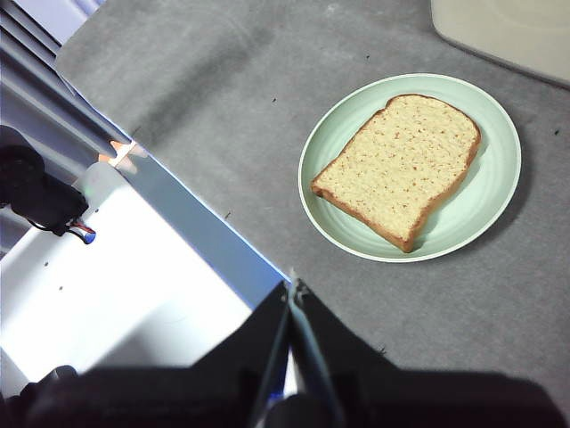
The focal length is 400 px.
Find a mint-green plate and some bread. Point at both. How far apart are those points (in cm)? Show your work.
Mint-green plate: at (484, 195), depth: about 35.2 cm
Bread: at (406, 160), depth: about 37.3 cm
Gap in the image plane: about 7.0 cm
Depth gap = 37.3 - 35.2 = 2.1 cm
Total distance = sqrt(gap in the image plane^2 + depth gap^2) = sqrt(7.0^2 + 2.1^2) = 7.3 cm
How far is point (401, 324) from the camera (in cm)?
34.1
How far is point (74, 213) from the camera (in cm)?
51.2
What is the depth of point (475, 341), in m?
0.316
